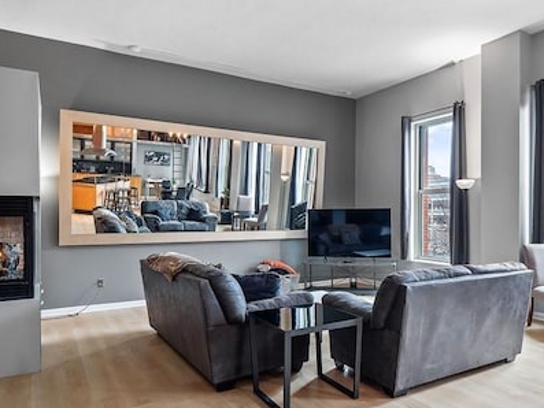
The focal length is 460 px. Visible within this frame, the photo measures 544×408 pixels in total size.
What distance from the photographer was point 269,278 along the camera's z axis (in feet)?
11.7

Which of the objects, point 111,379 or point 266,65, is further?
point 266,65

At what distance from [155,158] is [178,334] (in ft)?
9.48

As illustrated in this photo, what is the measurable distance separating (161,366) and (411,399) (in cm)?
191

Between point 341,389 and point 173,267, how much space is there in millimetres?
1523

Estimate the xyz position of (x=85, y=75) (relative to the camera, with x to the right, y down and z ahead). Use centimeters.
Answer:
(-213, -147, 576)

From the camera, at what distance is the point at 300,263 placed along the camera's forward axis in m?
6.93

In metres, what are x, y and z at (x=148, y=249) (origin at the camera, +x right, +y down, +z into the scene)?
(-1.53, 0.60, 6.02)

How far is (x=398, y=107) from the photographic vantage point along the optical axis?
22.2 feet

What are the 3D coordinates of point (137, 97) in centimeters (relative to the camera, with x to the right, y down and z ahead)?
(-162, -130, 602)

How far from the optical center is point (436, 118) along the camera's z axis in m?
6.16

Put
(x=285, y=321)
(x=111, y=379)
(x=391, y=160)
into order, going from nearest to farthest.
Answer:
1. (x=285, y=321)
2. (x=111, y=379)
3. (x=391, y=160)

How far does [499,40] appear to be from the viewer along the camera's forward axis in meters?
4.93

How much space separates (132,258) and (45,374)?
8.17 feet

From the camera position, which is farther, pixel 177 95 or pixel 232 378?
pixel 177 95

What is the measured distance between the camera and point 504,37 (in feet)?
16.0

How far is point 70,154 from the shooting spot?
18.1ft

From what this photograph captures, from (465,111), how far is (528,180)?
1.31 m

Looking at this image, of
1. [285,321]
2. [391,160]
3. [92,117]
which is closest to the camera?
[285,321]

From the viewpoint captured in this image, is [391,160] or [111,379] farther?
[391,160]

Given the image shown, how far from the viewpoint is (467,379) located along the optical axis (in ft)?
9.82

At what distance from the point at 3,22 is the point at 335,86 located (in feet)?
13.5

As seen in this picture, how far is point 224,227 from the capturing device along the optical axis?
639 cm
